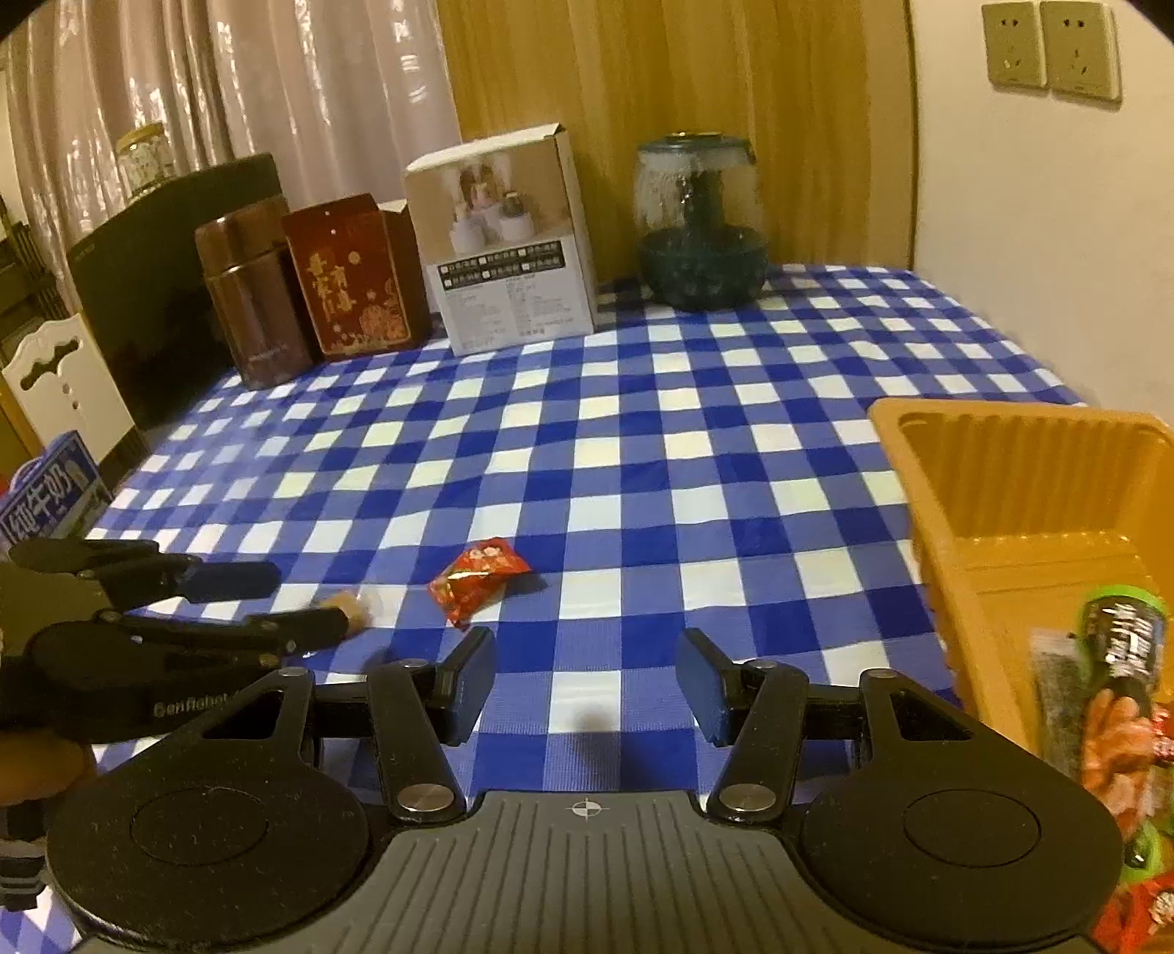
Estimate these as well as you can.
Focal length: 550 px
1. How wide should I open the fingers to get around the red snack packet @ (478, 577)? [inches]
1.0
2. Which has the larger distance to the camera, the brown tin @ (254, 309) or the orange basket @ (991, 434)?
brown tin
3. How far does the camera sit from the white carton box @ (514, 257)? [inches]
16.6
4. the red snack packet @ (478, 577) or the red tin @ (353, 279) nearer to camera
red snack packet
